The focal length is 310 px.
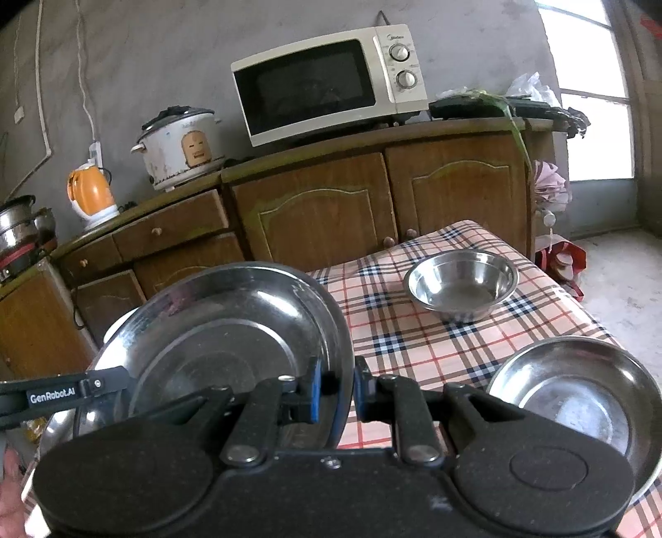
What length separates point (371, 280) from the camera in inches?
21.50

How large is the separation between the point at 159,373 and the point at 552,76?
162.3 centimetres

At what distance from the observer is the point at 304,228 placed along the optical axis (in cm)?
73.3

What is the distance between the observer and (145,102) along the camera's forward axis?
95.9 centimetres

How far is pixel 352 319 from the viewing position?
0.467 meters

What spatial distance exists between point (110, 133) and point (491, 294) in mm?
1563

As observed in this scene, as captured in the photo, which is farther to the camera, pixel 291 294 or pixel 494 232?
pixel 494 232

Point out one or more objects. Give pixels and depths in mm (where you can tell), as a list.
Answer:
- steel bowl (461, 285): 449 mm
- bright window (591, 103)

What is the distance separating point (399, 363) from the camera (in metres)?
0.367

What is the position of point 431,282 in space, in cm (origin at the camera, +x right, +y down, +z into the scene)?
(15.3, -1.2, 46.0)

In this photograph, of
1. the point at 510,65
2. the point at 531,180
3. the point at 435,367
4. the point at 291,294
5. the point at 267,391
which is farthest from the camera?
the point at 510,65

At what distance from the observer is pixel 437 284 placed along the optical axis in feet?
1.509

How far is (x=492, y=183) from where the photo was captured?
2.162ft

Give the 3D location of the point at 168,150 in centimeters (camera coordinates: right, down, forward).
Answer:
(-49.0, -41.6, 76.2)

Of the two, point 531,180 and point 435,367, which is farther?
point 531,180

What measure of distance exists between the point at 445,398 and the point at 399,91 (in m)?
0.761

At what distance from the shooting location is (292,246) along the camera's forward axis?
2.476ft

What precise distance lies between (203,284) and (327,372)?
4.83 inches
